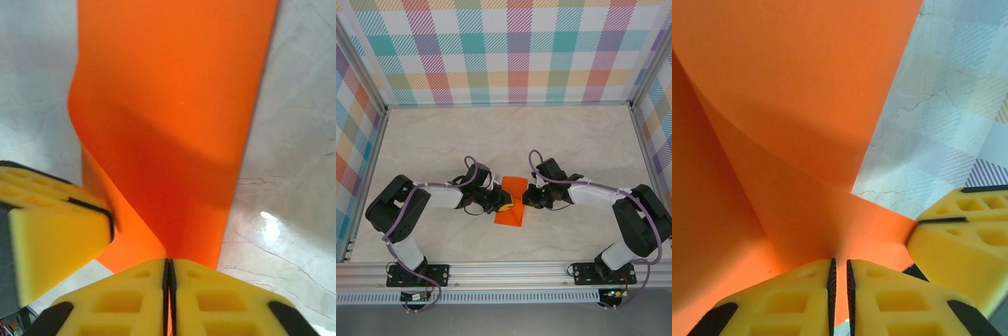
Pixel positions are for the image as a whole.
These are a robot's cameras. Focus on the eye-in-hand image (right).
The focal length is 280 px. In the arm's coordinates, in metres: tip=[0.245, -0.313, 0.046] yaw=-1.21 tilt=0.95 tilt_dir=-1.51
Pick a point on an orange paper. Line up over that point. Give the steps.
Orange paper: at (758, 139)
Going straight down, the gripper lands at: (785, 235)
Offset right in the image ≈ -0.003 m
Offset up in the image ≈ 0.046 m
Image right, in the arm's axes = (cos(yaw), sin(yaw)) = (cos(-1.21), sin(-1.21)) = (0.353, -0.936)
Image up, in the arm's axes = (-sin(yaw), cos(yaw)) = (0.936, 0.353)
Move = offset right × image right + offset up × image up = -0.003 × (0.353, -0.936) + 0.046 × (0.936, 0.353) = (0.042, 0.019) m
Target = tip + move = (0.245, -0.313) + (0.042, 0.019) = (0.287, -0.294) m
Length of the move = √(0.042² + 0.019²) = 0.046 m
Lined up already (within 0.02 m)? 0.046 ≥ 0.02, so no
